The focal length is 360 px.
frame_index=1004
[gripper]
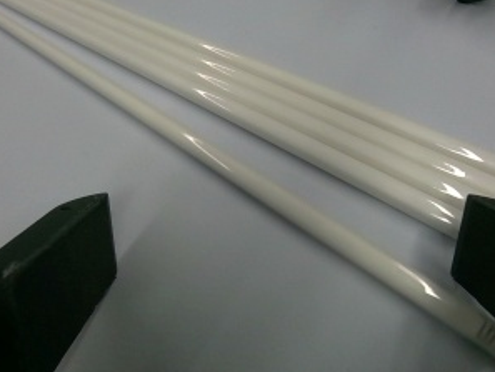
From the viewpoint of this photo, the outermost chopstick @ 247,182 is 11.0 cm away.
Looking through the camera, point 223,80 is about 12.4 cm away.
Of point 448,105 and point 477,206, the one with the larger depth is point 448,105.
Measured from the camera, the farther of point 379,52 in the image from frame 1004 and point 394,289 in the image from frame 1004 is point 379,52 in the image from frame 1004.
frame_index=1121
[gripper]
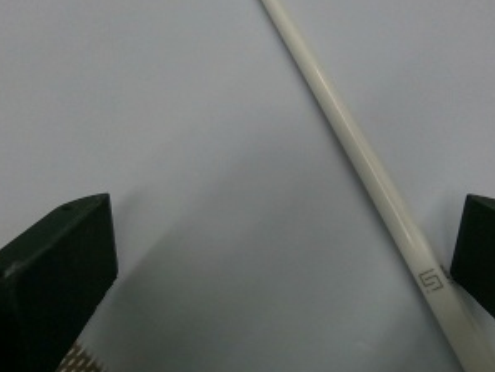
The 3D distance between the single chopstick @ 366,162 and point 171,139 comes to 6.5 cm.
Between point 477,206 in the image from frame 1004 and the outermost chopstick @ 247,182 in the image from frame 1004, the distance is 6.0 cm.
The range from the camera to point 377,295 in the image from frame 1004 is 9.5 cm.
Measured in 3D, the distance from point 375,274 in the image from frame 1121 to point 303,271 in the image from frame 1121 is 2.0 cm.
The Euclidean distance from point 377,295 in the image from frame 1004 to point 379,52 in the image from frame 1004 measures 9.0 cm.
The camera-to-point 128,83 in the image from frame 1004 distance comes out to 13.0 cm.
